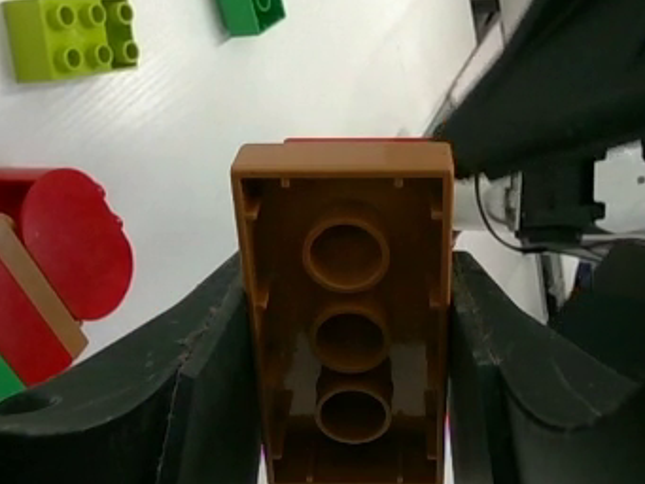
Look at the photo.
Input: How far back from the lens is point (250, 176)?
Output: About 10.8 centimeters.
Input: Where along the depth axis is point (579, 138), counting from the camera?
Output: About 12.3 centimeters.
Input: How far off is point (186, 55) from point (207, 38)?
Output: About 2.1 centimeters.
